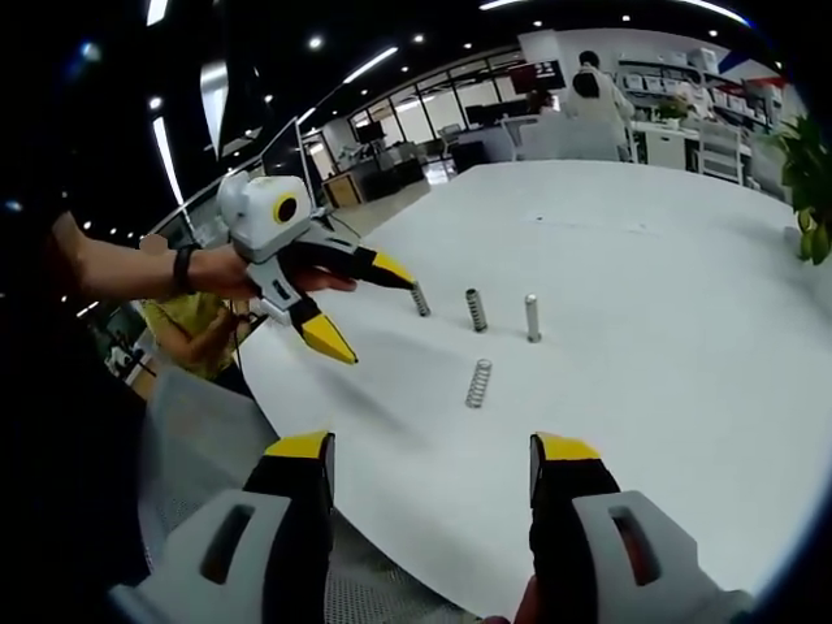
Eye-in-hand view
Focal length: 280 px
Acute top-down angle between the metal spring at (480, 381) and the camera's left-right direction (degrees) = 67
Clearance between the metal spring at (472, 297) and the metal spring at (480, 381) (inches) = 2
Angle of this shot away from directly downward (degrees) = 55
